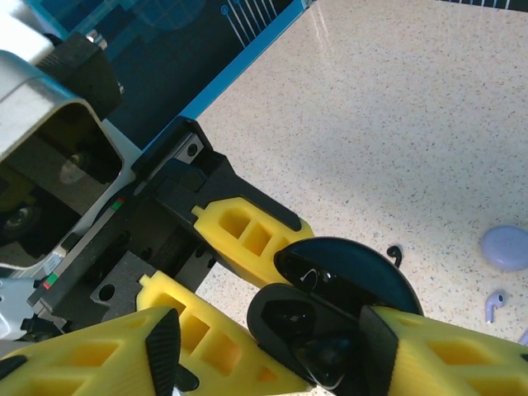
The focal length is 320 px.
To make the lilac earbud at pixel (496, 300) bump the black earbud at pixel (393, 252) by a sideways shove, should the shove go rightward or leftward, as the camera sees it?
Answer: leftward
Which way should a virtual pan shift the view, left or right, so that the black earbud at pixel (393, 252) drifts toward the centre?
Answer: right
Ignoring the half of the frame that the lilac earbud at pixel (496, 300) is missing from, which half remains to look at, left or right?
Answer: right
